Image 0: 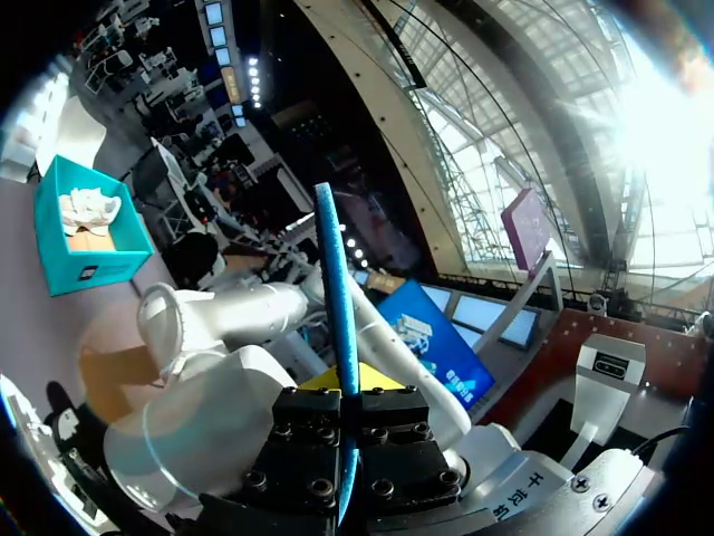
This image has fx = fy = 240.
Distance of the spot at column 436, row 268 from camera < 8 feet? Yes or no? no
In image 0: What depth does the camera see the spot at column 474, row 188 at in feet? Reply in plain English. The range from the camera to the spot at column 474, row 188 is 14.2 feet.
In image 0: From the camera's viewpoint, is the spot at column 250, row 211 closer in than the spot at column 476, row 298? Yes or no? no
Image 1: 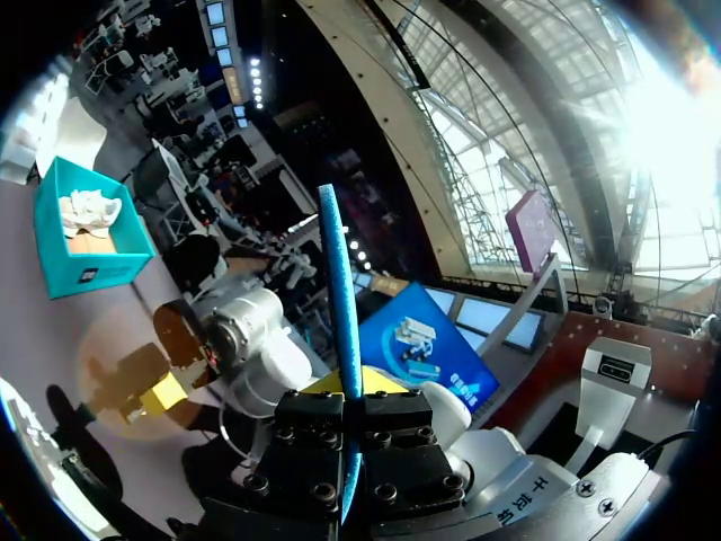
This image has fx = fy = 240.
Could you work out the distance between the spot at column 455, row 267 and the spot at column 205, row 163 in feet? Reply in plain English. The distance of the spot at column 455, row 267 from the spot at column 205, row 163 is about 21.3 feet.
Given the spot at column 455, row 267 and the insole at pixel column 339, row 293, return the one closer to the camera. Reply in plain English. Of the two, the spot at column 455, row 267 and the insole at pixel column 339, row 293, the one nearest the camera is the insole at pixel column 339, row 293.
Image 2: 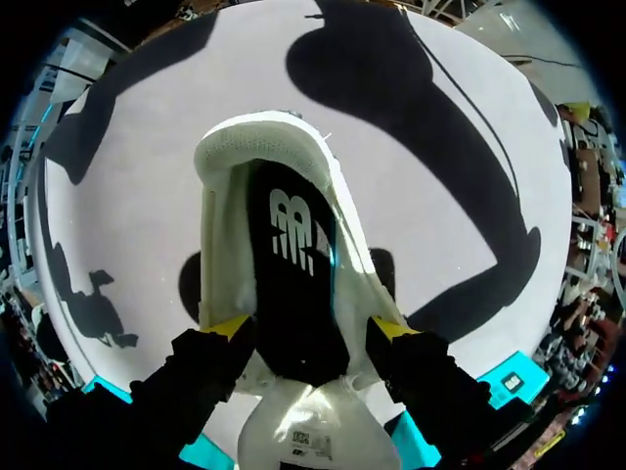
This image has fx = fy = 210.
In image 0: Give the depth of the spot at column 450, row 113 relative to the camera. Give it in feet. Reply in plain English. Along the camera's viewing axis, the spot at column 450, row 113 is 12.0 feet out.
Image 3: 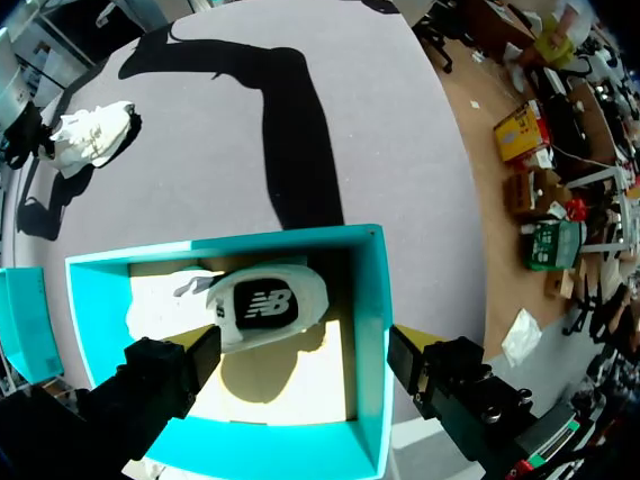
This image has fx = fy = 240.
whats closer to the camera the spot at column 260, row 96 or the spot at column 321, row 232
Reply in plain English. Between the spot at column 321, row 232 and the spot at column 260, row 96, the nearer to the camera turns out to be the spot at column 321, row 232.
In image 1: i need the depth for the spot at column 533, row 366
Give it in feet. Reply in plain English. Relative to the camera, the spot at column 533, row 366 sits at a depth of 6.1 feet.
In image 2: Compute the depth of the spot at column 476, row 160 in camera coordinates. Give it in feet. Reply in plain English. The camera is separated from the spot at column 476, row 160 by 0.6 feet.
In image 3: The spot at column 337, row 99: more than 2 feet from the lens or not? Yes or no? no
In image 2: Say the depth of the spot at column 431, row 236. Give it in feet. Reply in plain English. The spot at column 431, row 236 is at a depth of 0.6 feet.
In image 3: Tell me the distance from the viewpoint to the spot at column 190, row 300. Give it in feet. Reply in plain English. Along the camera's viewing axis, the spot at column 190, row 300 is 0.7 feet out.
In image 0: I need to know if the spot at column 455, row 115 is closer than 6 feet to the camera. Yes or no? no
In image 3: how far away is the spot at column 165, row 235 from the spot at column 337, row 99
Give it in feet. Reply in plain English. A string stretched from the spot at column 337, row 99 to the spot at column 165, row 235 would measure 1.1 feet.
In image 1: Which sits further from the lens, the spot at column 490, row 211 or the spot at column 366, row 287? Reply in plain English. As for the spot at column 366, row 287 and the spot at column 490, row 211, the farther away is the spot at column 366, row 287.
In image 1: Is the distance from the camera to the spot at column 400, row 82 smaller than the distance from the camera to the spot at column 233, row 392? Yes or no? no
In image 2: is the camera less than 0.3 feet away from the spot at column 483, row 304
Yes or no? no
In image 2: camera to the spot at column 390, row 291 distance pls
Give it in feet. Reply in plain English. The z-distance from the camera to the spot at column 390, row 291 is 0.6 feet.
